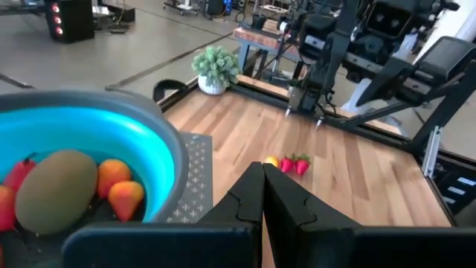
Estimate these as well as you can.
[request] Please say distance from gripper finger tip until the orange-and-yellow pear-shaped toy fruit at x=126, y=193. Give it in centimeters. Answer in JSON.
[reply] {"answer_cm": 15.9}
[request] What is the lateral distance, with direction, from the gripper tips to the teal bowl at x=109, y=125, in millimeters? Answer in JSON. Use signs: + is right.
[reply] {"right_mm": -144}
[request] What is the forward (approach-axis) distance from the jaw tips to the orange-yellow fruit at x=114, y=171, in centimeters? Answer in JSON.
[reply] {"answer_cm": 10.9}
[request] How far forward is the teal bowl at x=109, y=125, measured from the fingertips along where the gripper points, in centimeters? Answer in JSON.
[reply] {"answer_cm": 13.8}
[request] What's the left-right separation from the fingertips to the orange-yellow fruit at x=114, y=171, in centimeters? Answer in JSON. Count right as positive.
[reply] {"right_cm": -13.1}
